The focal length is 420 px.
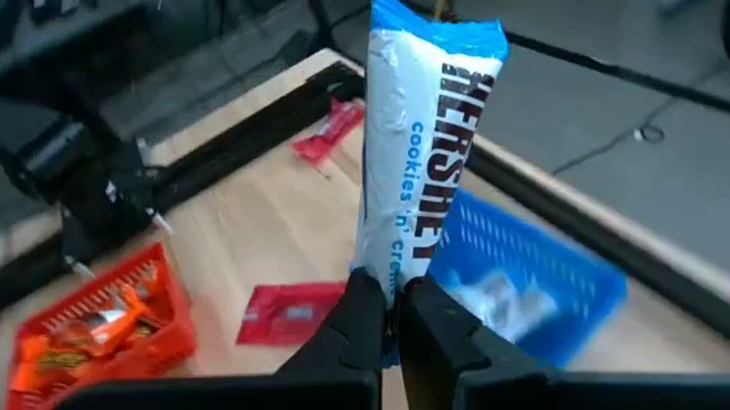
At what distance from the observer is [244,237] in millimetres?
466

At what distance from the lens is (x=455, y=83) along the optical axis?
8.5cm

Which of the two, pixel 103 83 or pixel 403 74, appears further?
pixel 103 83

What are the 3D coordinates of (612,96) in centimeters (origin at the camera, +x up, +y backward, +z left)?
(43.2, -171.2, -98.7)

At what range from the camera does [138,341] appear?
0.354 m

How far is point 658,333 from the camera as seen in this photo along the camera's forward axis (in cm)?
28.4

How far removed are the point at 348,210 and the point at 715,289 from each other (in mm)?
306

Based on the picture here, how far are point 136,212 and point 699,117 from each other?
5.941 ft

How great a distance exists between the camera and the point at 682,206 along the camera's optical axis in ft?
4.282

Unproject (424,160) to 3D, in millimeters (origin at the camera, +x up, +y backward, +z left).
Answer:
(9, -90, -12)

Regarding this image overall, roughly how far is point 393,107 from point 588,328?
0.741 ft

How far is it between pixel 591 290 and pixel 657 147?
1.508m

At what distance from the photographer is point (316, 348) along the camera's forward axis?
0.215 feet

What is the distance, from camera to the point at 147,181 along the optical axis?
0.557 meters

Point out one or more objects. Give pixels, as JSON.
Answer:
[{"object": "blue mesh basket", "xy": [523, 275]}]

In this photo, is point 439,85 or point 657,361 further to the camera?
point 657,361

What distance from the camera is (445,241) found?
37.4cm

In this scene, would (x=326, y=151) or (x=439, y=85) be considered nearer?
(x=439, y=85)
